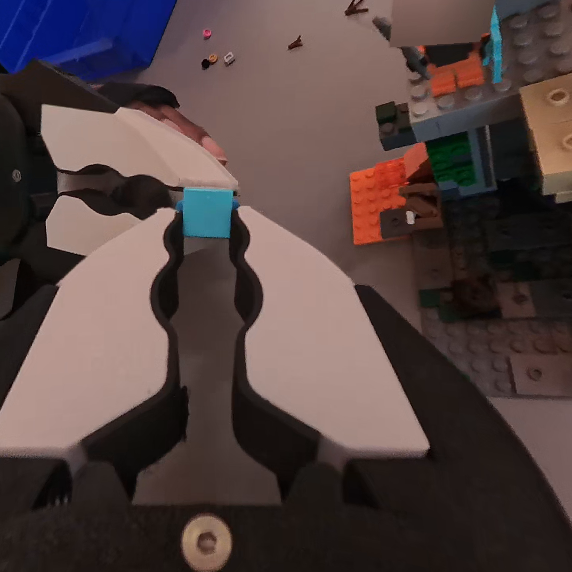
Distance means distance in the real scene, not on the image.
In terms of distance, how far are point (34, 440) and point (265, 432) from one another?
36mm

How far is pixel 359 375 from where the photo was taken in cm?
8.0

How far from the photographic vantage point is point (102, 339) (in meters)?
0.078

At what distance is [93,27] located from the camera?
19.87 inches

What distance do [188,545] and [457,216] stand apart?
221 mm

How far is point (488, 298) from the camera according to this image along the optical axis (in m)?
0.215

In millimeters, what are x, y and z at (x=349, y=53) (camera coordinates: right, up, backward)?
(44, 168, -306)

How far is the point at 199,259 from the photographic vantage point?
0.309 m

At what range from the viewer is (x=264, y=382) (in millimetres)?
76

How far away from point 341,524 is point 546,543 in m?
0.026

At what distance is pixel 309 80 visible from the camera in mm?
314

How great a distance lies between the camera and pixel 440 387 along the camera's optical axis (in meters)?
0.081

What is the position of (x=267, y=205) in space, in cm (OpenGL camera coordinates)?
(-1.5, 5.7, -29.7)

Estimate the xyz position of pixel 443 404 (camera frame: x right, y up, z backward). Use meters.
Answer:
(0.024, -0.018, -0.078)

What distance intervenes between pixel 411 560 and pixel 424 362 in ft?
0.117

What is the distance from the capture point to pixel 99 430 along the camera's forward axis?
0.064m
